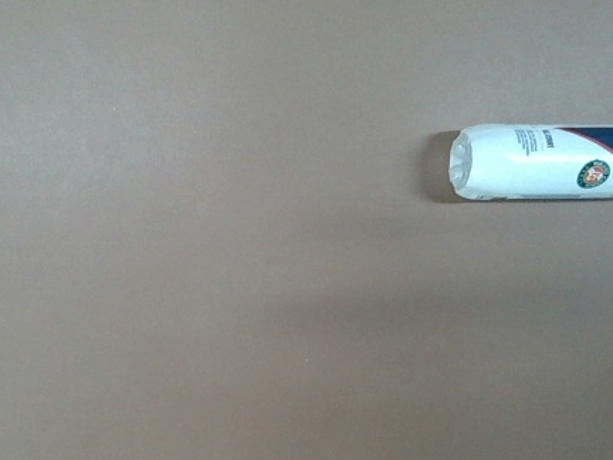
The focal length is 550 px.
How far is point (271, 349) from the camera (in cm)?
63.9
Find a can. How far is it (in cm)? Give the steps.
Location: (497, 161)
Opposite edges: (568, 125), (568, 198)
Span in the image = 198 − 125 = 73 px
True span ≈ 7.0 cm
Depth = focal length × true span ÷ span in the image = 550 × 7.0 ÷ 73 = 52.7 cm
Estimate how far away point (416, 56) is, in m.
0.572
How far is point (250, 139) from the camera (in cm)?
58.8
